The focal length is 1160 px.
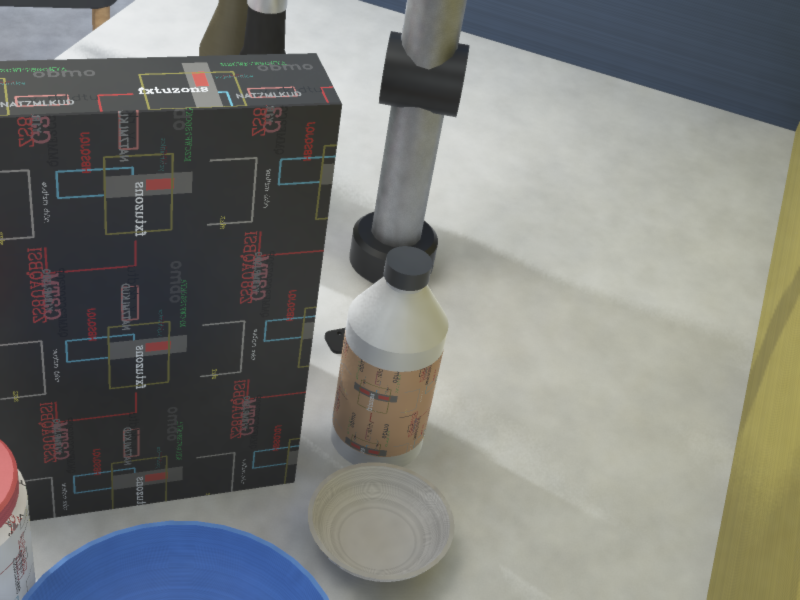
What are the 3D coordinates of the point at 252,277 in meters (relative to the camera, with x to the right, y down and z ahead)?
(-0.085, -0.013, 0.670)

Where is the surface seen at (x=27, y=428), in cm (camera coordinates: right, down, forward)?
(-22.3, 7.7, 69.4)

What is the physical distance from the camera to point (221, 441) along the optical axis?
753mm

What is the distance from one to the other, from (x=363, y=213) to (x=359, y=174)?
0.206 ft

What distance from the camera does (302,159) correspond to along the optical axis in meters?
0.627

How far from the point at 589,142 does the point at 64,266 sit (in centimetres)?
71.3

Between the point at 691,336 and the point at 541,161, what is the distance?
270 mm

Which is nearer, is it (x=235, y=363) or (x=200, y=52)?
(x=235, y=363)

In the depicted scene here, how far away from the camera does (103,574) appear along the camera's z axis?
671mm

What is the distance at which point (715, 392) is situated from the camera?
0.939 meters

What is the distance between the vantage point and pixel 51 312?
0.643 meters

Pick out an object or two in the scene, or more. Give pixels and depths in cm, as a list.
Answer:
- bottle (389,364): 75.7 cm

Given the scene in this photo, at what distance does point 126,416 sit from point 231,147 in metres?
0.201

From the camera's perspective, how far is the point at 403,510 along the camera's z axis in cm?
79.2

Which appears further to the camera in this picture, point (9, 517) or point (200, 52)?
point (200, 52)

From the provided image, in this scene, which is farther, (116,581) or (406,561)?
(406,561)

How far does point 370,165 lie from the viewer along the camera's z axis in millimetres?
1120

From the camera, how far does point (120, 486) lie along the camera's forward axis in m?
0.752
